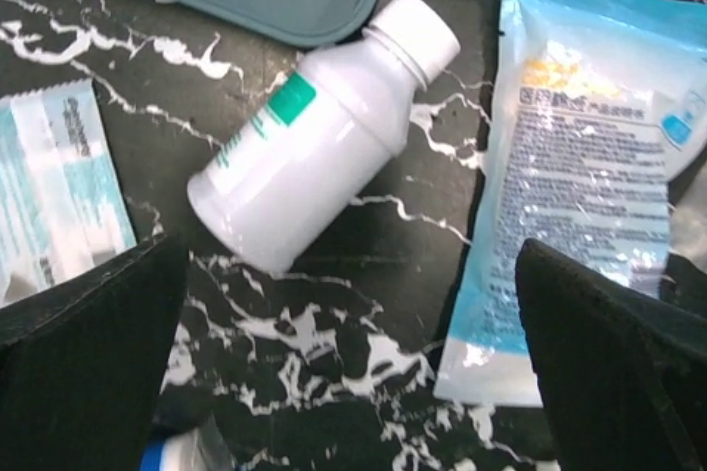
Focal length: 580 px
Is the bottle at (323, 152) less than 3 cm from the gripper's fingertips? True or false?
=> false
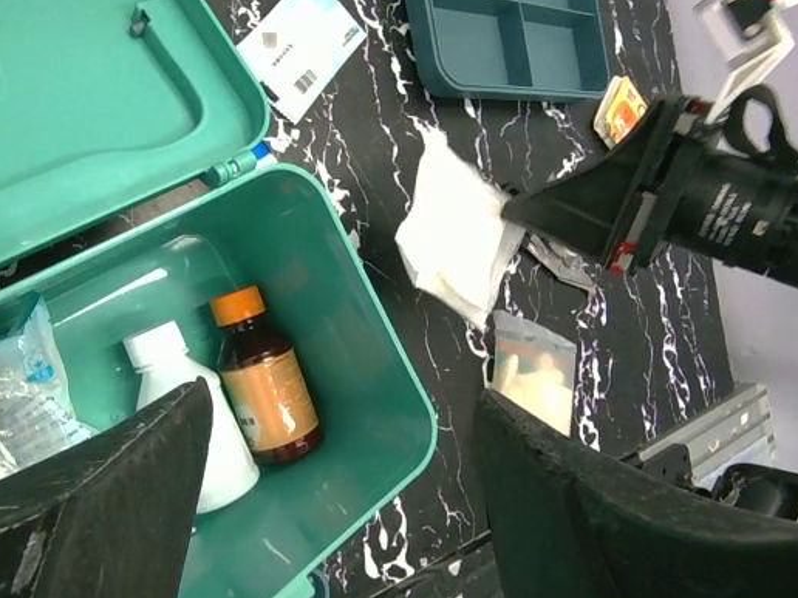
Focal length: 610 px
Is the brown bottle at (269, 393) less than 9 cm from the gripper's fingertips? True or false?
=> false
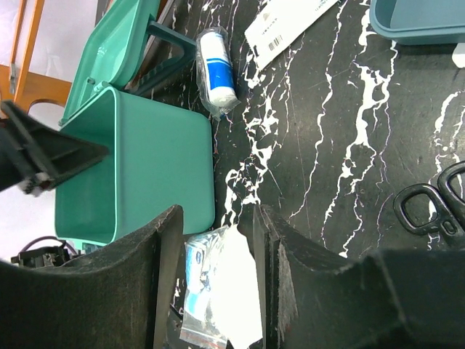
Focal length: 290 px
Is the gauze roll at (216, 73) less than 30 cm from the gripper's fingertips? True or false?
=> true
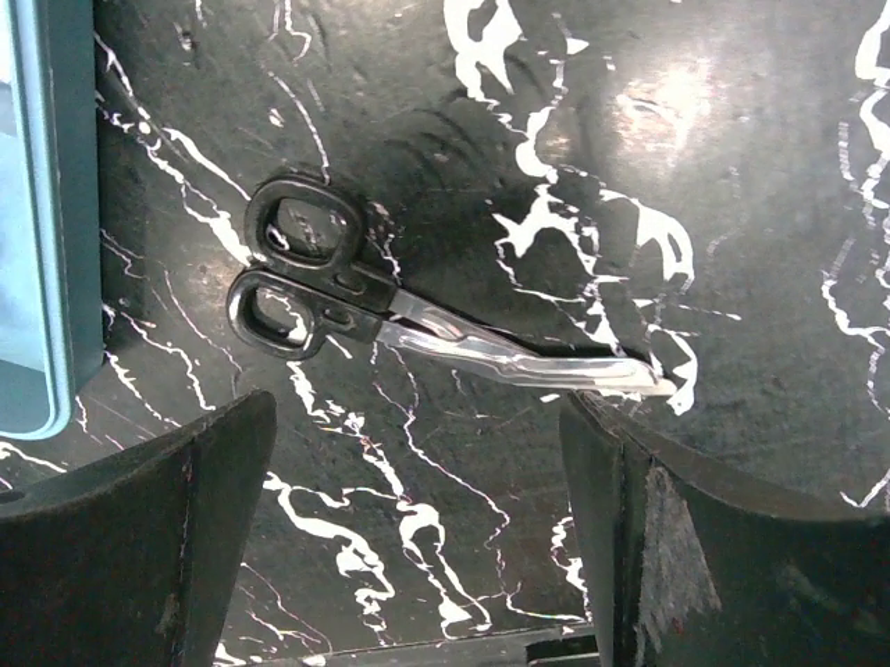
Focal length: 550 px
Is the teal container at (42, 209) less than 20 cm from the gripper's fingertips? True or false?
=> true
